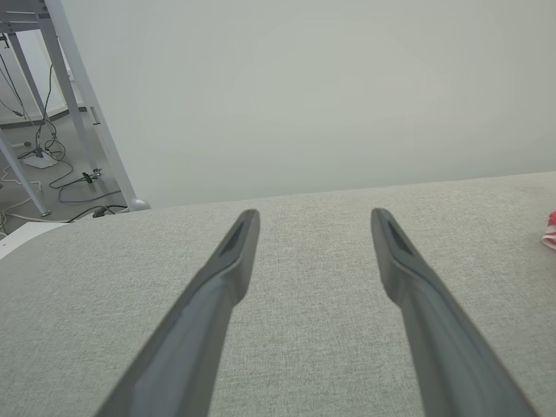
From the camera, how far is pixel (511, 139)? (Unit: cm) Roughly 54.5 centimetres.
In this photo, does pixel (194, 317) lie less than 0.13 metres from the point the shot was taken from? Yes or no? Yes.
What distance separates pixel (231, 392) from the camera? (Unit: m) Roughly 0.183 metres.
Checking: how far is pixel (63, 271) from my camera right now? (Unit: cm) Roughly 31.1 centimetres.
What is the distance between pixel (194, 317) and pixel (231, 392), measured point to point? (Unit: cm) Roughly 14.9 centimetres.
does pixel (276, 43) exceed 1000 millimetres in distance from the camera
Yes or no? No.
